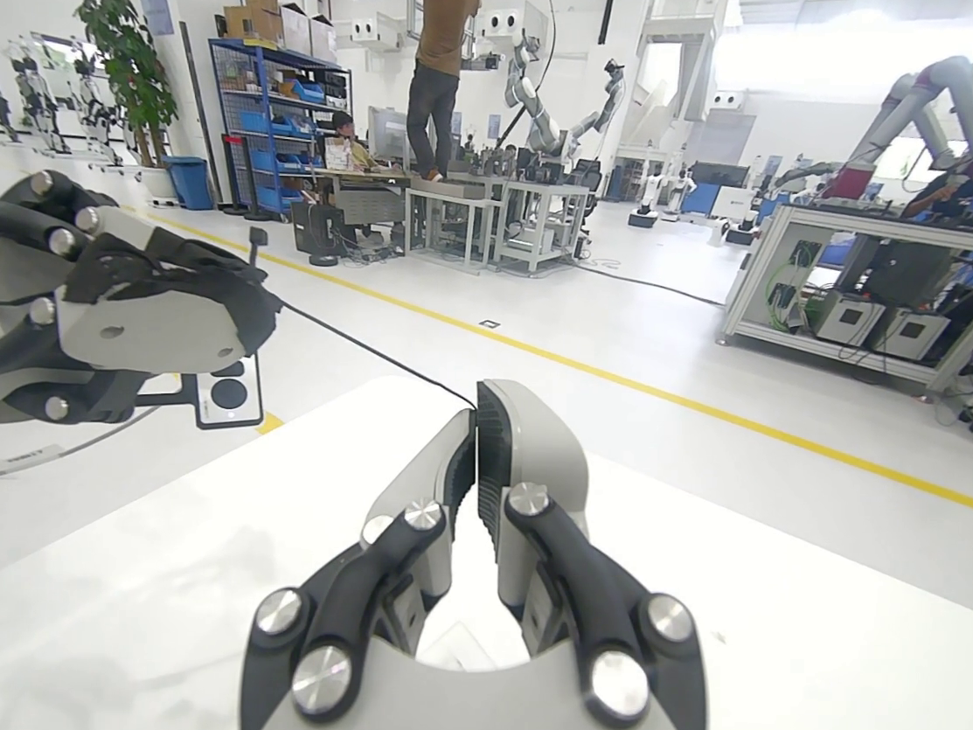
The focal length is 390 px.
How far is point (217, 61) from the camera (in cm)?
379.8
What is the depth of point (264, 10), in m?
3.60
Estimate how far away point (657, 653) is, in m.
0.06
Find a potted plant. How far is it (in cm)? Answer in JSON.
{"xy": [139, 84], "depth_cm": 386.9}
